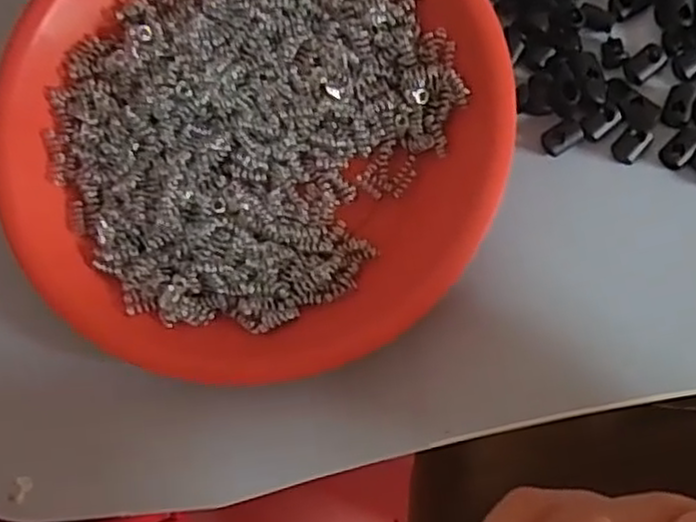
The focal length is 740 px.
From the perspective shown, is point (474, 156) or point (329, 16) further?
point (329, 16)

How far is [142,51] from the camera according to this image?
11.97 inches

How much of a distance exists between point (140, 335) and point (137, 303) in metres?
0.013

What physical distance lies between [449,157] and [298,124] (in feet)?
0.201

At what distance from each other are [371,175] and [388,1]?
68 mm

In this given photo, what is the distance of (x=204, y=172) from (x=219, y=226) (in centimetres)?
2.3

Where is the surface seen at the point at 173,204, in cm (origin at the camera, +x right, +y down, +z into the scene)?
(-6.6, -2.1, 29.2)

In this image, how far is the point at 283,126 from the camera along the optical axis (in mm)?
299

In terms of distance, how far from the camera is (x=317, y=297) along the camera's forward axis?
0.931 ft

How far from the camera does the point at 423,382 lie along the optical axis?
0.915ft

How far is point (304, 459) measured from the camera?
0.283 m

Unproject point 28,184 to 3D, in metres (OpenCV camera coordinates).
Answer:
(-0.121, -0.029, 0.299)

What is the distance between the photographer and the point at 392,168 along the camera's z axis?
0.972 ft

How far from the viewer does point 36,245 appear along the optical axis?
0.292 m

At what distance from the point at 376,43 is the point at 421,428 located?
0.152 m

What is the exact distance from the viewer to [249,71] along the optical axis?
0.302 meters

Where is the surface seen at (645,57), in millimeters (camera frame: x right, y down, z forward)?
(119, -81, 292)

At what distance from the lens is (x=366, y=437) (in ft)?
0.921

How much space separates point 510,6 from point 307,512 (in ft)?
2.675
